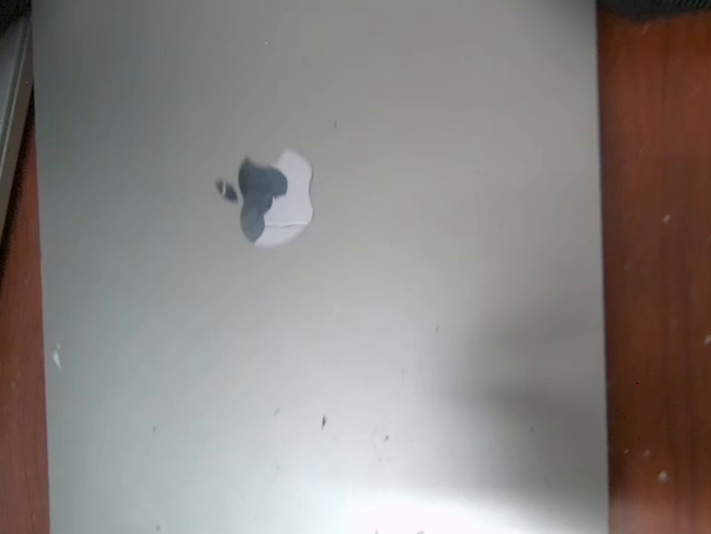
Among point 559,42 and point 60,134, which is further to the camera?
point 60,134

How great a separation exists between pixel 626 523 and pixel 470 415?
0.057m

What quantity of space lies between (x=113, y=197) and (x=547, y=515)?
20.4 cm

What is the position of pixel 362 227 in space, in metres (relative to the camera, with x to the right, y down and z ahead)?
(0.004, -0.012, 0.167)

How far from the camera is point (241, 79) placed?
7.76 inches

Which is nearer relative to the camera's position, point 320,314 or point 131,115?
point 320,314

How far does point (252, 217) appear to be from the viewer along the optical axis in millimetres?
191

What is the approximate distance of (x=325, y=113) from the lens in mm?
177

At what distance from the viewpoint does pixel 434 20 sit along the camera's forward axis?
0.160 m

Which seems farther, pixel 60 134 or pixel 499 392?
pixel 60 134

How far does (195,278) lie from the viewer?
0.666ft

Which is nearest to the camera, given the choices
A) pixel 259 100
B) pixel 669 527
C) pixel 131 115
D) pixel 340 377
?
pixel 669 527

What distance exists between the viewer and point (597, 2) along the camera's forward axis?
0.142m

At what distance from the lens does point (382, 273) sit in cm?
16.2

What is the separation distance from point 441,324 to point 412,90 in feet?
0.236

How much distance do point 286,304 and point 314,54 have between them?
8.2 cm

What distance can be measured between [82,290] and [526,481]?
19.5cm

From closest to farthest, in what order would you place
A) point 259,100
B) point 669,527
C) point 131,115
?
point 669,527, point 259,100, point 131,115

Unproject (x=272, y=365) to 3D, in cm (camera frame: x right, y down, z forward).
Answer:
(-2.9, 3.4, 18.3)

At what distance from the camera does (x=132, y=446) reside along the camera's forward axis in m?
0.213

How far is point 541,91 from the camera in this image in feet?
0.468

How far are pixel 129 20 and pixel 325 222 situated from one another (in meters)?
0.120

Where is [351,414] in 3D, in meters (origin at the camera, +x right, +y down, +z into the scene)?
(-0.001, 0.048, 0.167)
